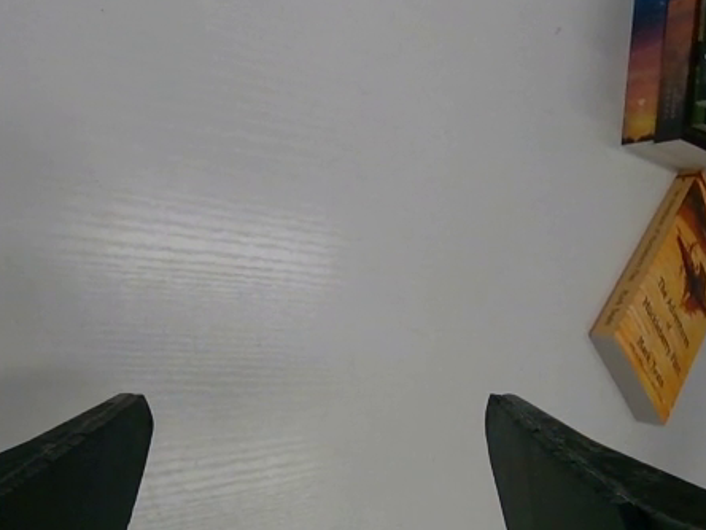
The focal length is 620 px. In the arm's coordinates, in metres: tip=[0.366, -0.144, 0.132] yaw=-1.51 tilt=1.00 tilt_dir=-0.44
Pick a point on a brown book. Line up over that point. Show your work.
Brown book: at (647, 333)
Going straight down, the gripper lands at: (145, 367)
Error right in the picture ≈ 0.360 m
Error up in the picture ≈ 0.000 m
Picture right, in the arm's axes = (cos(yaw), sin(yaw)) = (cos(-1.51), sin(-1.51)) = (0.061, -0.998)
Picture up, in the arm's axes = (-sin(yaw), cos(yaw)) = (0.998, 0.061)
Move = error right * picture right + error up * picture up = 0.360 * (0.061, -0.998) + 0.000 * (0.998, 0.061) = (0.022, -0.359) m
New position = tip + move = (0.366, -0.144) + (0.022, -0.359) = (0.388, -0.503) m
Distance to move = sqrt(0.022^2 + (-0.359)^2) = 0.360 m
Lined up already (within 0.02 m)? 0.360 >= 0.02, so no
